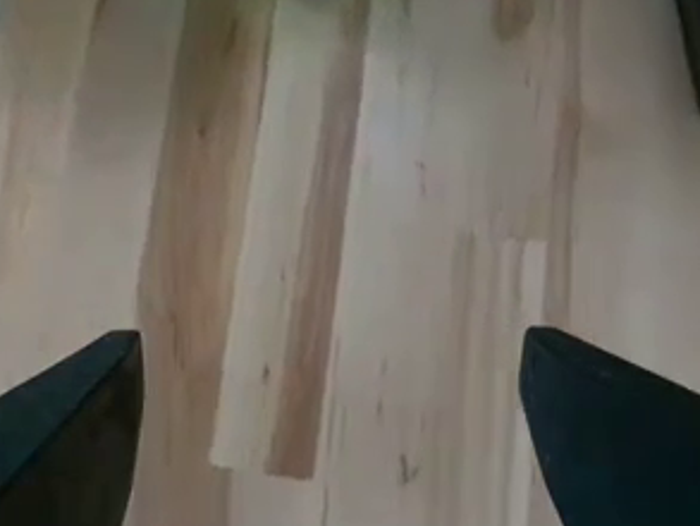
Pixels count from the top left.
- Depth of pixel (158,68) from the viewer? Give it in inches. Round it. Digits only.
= 14
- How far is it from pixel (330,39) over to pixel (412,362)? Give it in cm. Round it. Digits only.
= 15
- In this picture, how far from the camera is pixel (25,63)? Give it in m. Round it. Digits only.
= 0.35
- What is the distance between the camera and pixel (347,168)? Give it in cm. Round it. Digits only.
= 35
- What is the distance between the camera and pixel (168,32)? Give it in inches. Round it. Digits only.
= 14
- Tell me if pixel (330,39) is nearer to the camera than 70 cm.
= yes
